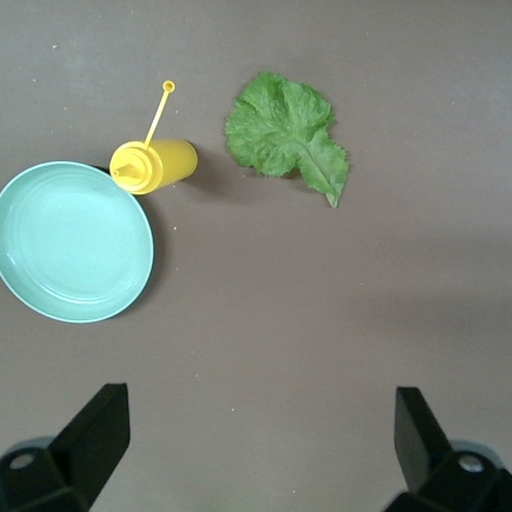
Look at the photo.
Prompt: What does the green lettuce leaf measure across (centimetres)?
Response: 14.3cm

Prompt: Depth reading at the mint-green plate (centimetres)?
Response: 56.1cm

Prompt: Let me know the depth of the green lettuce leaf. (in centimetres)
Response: 52.3cm

